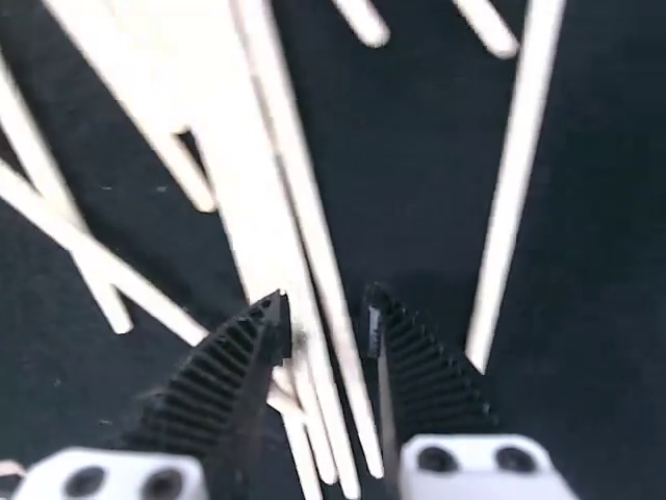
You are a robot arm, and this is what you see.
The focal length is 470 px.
<question>Estimate how far the spot at pixel column 237, row 116 lies from the spot at pixel column 427, row 185 in the physical scene. [millimetres] Digits only.</question>
<answer>55</answer>
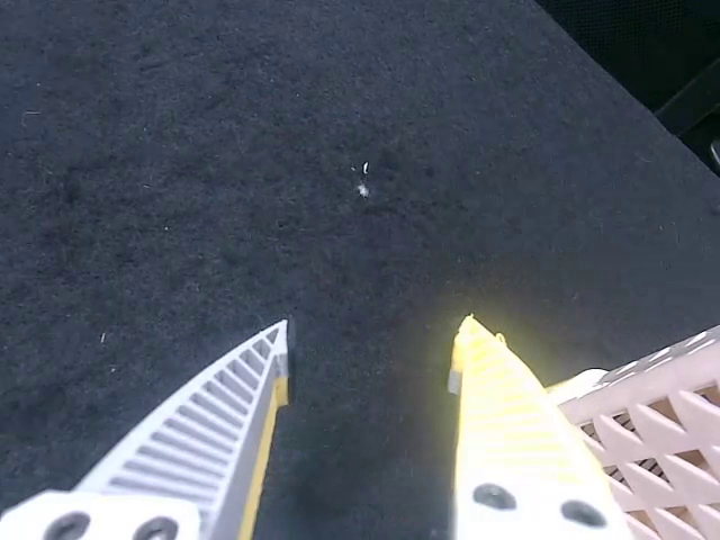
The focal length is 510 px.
<question>Estimate how far the spot at pixel column 52, row 487 lies from the spot at pixel column 245, row 335 in the physical scene. [millimetres] Digits only.</question>
<answer>73</answer>
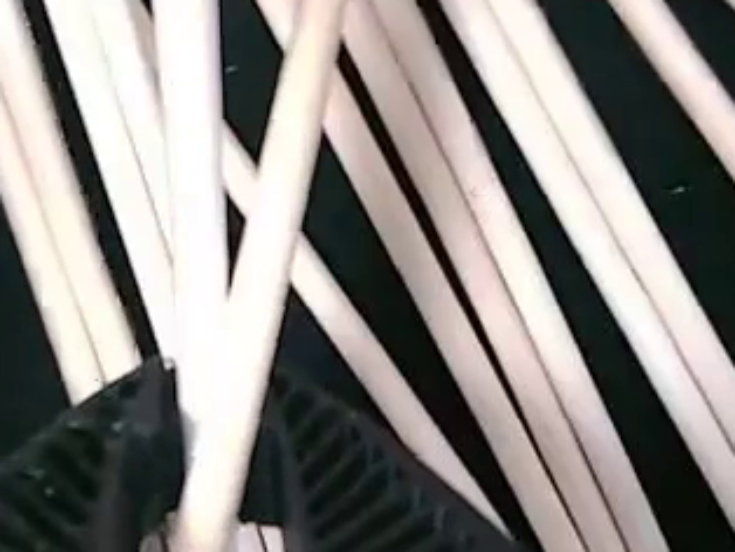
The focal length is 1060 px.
<question>Estimate how far the spot at pixel column 544, row 10 lies from the spot at pixel column 586, row 370 in the physical scene. [millimetres] Digits only.</question>
<answer>54</answer>
